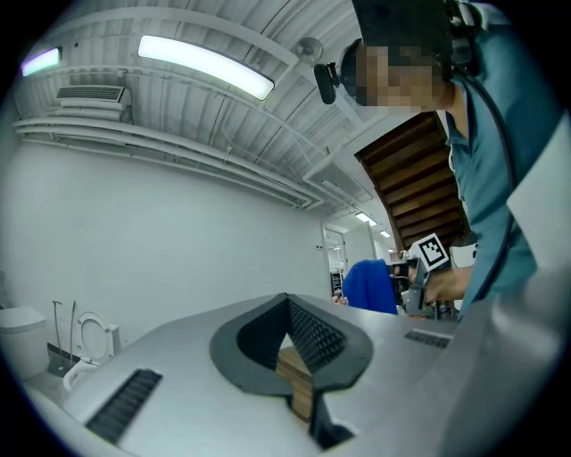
So which is further, point (317,284) or point (207,261)? Return JSON.
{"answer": "point (317,284)"}
So which is further, point (234,175) or point (161,268)? Return JSON.
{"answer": "point (234,175)"}
So which is further, point (182,247) or point (306,259)? Return JSON.
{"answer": "point (306,259)"}
Looking at this photo, what's the depth of point (405,185) (m)? Return JSON.
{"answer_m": 1.62}
How long would a straight line from point (405,185) to point (234,175) be (m)? Return JSON.
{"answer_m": 2.59}
